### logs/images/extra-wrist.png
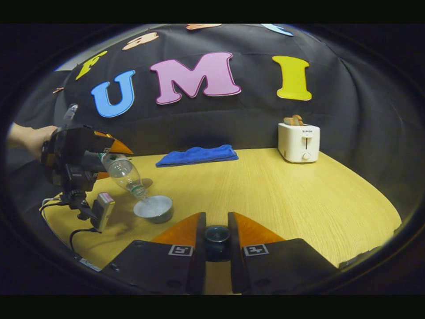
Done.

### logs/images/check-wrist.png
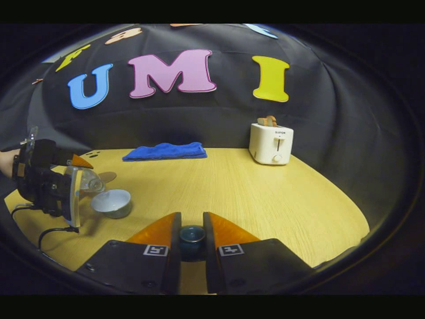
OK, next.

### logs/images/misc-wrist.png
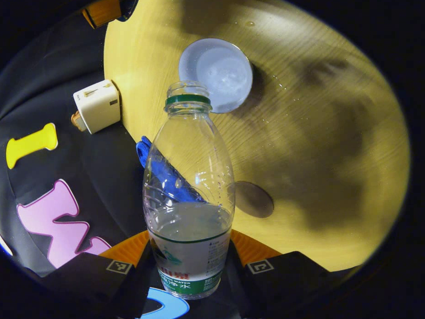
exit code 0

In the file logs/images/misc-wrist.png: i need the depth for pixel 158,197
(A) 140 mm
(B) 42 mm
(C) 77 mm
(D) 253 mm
(C)
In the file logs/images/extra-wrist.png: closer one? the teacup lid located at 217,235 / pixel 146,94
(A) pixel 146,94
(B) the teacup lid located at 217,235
(B)
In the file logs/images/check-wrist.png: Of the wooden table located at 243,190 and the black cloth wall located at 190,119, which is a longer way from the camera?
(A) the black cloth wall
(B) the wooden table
(A)
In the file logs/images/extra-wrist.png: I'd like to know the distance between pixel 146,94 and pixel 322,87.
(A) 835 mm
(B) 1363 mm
(A)
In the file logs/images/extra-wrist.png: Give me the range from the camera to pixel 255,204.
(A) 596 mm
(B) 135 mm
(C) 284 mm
(C)
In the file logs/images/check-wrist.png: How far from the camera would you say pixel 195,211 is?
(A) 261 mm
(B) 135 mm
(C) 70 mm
(A)
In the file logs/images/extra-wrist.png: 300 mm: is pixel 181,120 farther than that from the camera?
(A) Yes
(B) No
(A)
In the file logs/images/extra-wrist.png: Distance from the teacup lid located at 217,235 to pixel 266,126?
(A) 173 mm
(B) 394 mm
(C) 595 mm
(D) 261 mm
(C)
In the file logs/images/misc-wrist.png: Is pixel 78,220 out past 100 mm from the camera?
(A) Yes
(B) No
(A)
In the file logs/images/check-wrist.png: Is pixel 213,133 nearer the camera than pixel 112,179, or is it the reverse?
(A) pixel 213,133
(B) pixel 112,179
(B)
